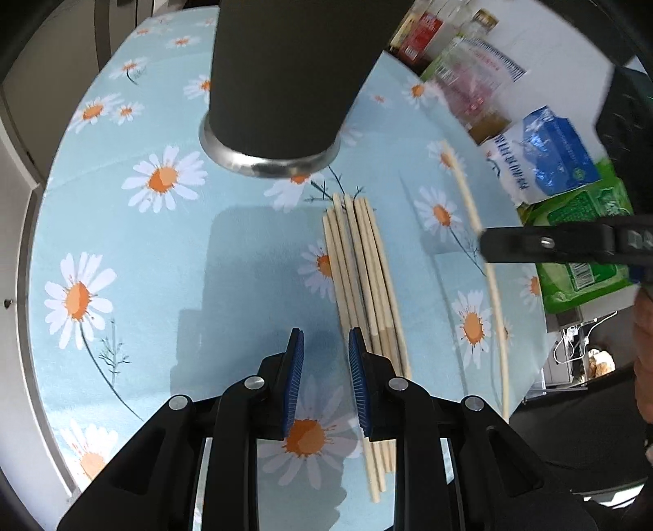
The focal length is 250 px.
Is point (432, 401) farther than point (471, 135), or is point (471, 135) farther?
point (471, 135)

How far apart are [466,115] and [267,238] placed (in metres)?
0.304

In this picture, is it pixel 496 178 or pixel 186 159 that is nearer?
pixel 186 159

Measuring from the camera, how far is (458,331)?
0.176 m

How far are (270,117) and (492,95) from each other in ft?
0.918

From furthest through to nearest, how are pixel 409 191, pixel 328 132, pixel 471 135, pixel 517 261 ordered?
pixel 471 135 → pixel 409 191 → pixel 328 132 → pixel 517 261

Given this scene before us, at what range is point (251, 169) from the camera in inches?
6.22

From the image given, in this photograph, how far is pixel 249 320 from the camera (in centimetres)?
13.0

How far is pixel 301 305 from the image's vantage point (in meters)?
0.143

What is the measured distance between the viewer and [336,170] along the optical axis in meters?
0.188

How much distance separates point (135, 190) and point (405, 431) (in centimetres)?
19.4

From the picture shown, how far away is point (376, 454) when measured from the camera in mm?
124

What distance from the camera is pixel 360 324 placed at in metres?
0.150

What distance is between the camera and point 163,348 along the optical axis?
108 mm

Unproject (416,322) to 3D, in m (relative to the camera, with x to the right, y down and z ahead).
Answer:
(0.061, 0.034, 0.166)

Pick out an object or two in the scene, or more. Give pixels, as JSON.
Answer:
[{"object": "green packet", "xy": [562, 289]}, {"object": "single chopstick", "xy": [469, 204]}]

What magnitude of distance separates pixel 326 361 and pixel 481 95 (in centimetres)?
34.4

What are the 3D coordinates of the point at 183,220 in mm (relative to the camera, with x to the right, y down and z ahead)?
(-89, -33, 134)
